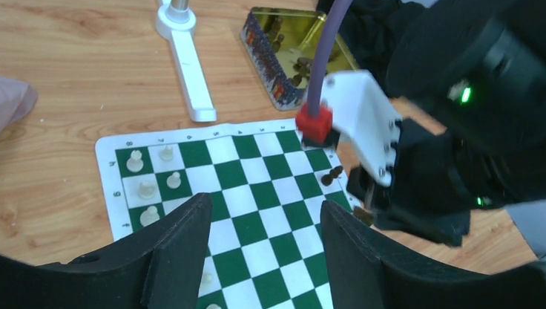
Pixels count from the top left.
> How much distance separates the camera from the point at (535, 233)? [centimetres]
Approximately 66.9 centimetres
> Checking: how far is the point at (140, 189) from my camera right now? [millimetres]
Approximately 341 millimetres
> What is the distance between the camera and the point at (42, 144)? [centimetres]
Approximately 33.7 centimetres
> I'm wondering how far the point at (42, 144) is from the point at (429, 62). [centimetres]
Approximately 37.4 centimetres
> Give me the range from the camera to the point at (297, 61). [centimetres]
Approximately 57.4 centimetres
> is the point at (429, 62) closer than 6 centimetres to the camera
No
